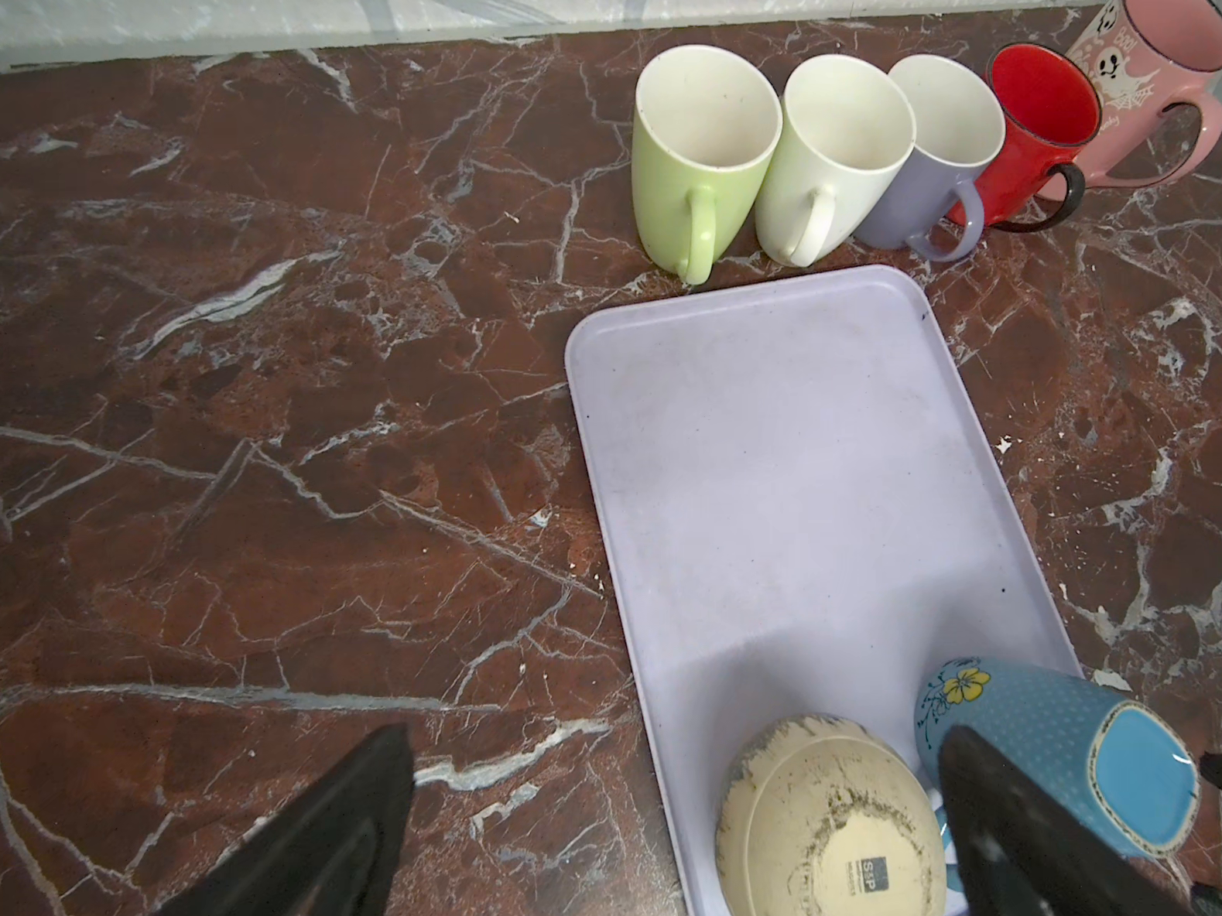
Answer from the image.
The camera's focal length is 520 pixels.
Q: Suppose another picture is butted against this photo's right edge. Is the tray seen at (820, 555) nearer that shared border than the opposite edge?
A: yes
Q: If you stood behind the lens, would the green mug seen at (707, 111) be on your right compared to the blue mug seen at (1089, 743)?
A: no
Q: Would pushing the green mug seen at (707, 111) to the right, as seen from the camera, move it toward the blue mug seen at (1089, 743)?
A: yes
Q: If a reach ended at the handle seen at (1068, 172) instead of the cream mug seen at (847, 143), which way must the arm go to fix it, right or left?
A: left
